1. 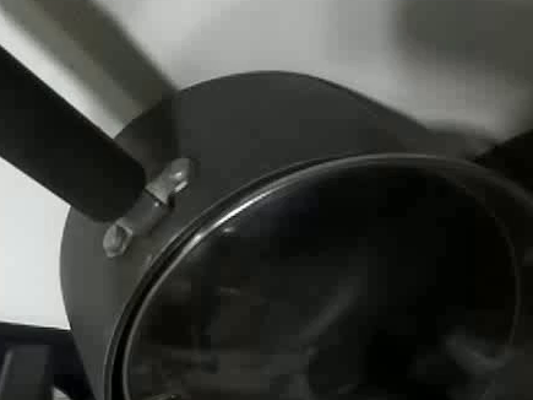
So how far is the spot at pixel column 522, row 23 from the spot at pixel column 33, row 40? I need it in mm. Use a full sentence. The Euclidean distance from the spot at pixel column 522, row 23 to the spot at pixel column 33, row 40 measures 241 millimetres.
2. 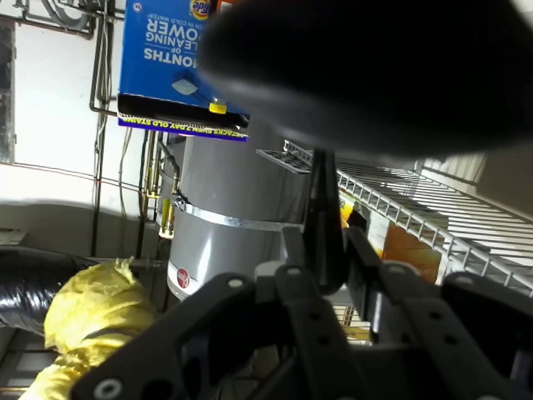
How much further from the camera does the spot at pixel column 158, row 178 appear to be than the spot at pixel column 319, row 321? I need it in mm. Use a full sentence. Subtracting the depth of the spot at pixel column 319, row 321 from that of the spot at pixel column 158, row 178 gives 2278 millimetres.
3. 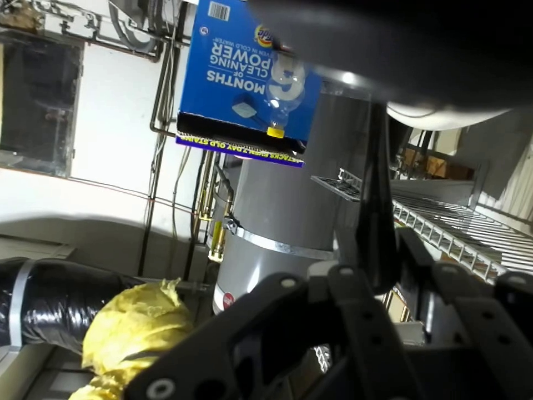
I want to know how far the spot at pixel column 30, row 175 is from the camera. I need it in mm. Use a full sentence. The estimated depth of the spot at pixel column 30, row 175 from the camera is 2458 millimetres.
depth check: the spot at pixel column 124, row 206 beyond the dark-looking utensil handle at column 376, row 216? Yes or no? yes
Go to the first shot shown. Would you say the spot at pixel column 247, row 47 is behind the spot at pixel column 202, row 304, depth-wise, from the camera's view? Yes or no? yes
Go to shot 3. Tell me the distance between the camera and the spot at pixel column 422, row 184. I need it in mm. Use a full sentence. The range from the camera to the spot at pixel column 422, row 184 is 926 millimetres.
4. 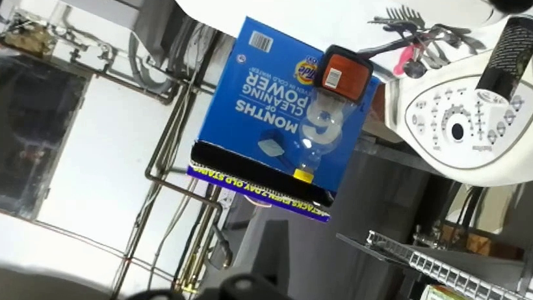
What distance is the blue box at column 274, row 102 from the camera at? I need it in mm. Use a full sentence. Seen from the camera, the blue box at column 274, row 102 lies at a depth of 935 millimetres.
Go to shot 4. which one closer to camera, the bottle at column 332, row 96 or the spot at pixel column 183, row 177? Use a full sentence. Of the bottle at column 332, row 96 and the spot at pixel column 183, row 177, the one in front from the camera's view is the bottle at column 332, row 96.
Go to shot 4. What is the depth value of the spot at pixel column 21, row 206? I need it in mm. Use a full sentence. The spot at pixel column 21, row 206 is at a depth of 2439 millimetres.
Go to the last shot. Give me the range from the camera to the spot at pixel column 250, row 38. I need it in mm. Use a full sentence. The depth of the spot at pixel column 250, row 38 is 939 millimetres.
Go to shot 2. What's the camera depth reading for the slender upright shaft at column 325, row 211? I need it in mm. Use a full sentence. The distance between the lens and the slender upright shaft at column 325, row 211 is 162 millimetres.
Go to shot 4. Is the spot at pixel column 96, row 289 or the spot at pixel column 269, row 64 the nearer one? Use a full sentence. Between the spot at pixel column 96, row 289 and the spot at pixel column 269, row 64, the one more in the foreground is the spot at pixel column 269, row 64.
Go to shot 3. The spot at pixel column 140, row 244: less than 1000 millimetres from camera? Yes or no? no
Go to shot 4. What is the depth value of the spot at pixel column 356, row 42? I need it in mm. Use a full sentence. The distance from the camera to the spot at pixel column 356, row 42 is 822 millimetres.
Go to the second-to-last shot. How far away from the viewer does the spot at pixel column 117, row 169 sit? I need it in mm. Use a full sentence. Measured from the camera, the spot at pixel column 117, row 169 is 2463 millimetres away.
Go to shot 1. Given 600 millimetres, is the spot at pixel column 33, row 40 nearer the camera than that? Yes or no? yes
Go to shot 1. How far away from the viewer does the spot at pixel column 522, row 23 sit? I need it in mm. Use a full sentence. The z-distance from the camera to the spot at pixel column 522, row 23 is 475 millimetres.
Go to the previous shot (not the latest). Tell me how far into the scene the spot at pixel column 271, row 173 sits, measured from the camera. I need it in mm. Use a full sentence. The spot at pixel column 271, row 173 appears at a camera distance of 1395 millimetres.
